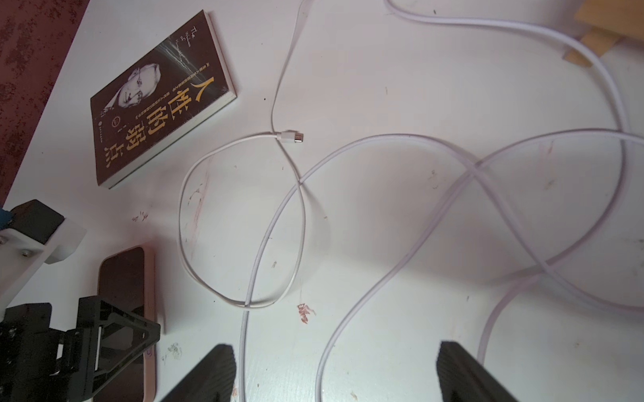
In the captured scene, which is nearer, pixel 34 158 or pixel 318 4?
pixel 318 4

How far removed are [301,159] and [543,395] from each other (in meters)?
0.25

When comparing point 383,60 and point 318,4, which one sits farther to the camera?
point 318,4

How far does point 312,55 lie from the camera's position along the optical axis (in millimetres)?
302

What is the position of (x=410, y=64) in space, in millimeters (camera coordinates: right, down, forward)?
(85, -122, 256)

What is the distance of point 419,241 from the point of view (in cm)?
21.0

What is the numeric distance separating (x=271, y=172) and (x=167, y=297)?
0.536ft

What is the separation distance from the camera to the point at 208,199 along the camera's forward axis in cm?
29.9

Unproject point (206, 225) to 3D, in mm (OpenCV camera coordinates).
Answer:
(-122, 24, 290)

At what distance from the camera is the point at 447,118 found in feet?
0.75

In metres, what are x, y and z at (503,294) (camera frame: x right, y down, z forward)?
(0.128, 0.062, 0.182)

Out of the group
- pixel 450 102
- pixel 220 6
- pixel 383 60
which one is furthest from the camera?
pixel 220 6

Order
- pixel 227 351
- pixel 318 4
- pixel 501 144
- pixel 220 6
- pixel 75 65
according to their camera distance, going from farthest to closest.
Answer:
pixel 75 65
pixel 220 6
pixel 318 4
pixel 501 144
pixel 227 351

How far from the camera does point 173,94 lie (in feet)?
1.13

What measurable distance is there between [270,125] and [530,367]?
0.957 feet

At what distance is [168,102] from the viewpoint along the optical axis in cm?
34.2

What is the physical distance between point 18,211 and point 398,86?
0.34 meters

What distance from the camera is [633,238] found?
166 mm

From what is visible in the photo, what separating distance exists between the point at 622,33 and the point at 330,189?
0.22 m

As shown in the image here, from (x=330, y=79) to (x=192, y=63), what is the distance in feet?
0.61

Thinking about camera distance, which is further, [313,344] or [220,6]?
[220,6]

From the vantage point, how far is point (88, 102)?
17.10 inches

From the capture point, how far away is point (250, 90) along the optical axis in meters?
0.32
